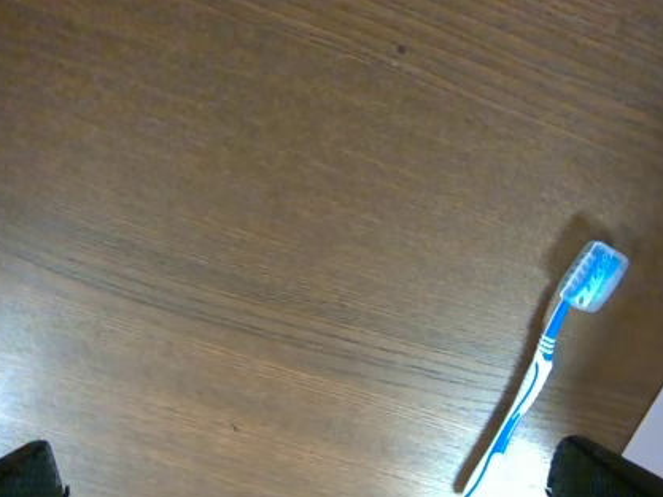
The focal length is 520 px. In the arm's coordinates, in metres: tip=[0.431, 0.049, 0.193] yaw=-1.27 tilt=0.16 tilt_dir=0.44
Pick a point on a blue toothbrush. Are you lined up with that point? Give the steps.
Blue toothbrush: at (598, 269)
Spot straight below the gripper: (318, 238)
Offset right in the image ≈ 0.151 m
Offset up in the image ≈ -0.011 m
Image right, in the arm's axes = (cos(yaw), sin(yaw)) = (cos(-1.27), sin(-1.27)) = (0.296, -0.955)
Image up, in the arm's axes = (-sin(yaw), cos(yaw)) = (0.955, 0.296)
Move = offset right × image right + offset up × image up = 0.151 × (0.296, -0.955) + (-0.011) × (0.955, 0.296) = (0.034, -0.147) m
New position = tip + move = (0.431, 0.049) + (0.034, -0.147) = (0.465, -0.098) m
Distance to move = √(0.034² + (-0.147)²) = 0.151 m
Lined up (within 0.02 m)? 0.151 ≥ 0.02, so no
